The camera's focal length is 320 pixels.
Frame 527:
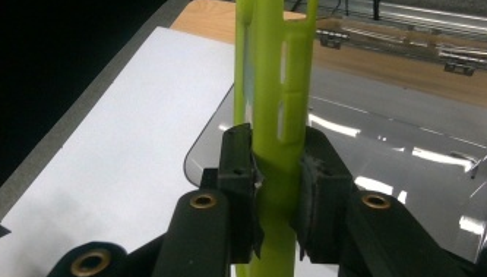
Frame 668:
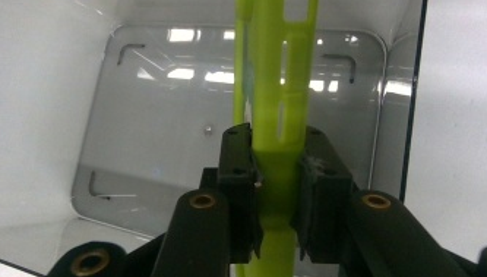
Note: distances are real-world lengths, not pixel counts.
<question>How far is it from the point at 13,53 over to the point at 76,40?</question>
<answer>53 mm.</answer>
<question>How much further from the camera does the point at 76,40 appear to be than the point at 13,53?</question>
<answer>45 mm.</answer>
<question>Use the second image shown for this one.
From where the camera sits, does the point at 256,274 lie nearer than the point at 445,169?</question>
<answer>Yes.</answer>
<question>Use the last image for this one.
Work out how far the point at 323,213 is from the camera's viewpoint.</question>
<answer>76 mm.</answer>
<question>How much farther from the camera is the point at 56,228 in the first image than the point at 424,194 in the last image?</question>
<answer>216 mm.</answer>
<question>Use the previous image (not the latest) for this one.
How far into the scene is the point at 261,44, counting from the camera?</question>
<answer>78 mm.</answer>
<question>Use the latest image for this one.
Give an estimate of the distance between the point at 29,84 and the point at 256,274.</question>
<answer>205 mm.</answer>
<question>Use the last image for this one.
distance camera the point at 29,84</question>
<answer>212 mm.</answer>
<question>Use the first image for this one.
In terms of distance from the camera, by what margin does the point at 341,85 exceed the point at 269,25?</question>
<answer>294 mm.</answer>
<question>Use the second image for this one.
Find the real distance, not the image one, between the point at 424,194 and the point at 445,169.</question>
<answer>19 mm.</answer>
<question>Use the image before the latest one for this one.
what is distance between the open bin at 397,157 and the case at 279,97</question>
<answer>274 mm.</answer>
